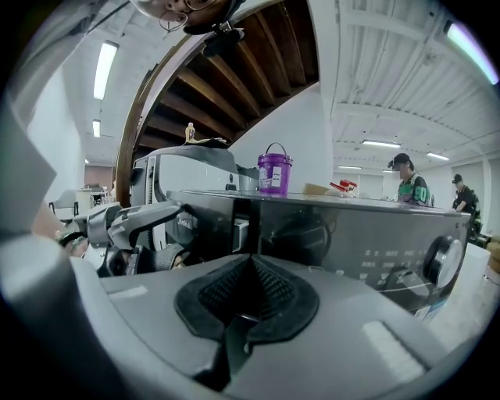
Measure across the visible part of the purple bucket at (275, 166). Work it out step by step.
Actual size ≈ 14.1 cm
Edges: (259, 165), (289, 170)
Apparent size = √((289 − 259)² + (170 − 165)²) = 30 px
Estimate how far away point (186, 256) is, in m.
0.165
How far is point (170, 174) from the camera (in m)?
0.469
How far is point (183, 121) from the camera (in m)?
1.129
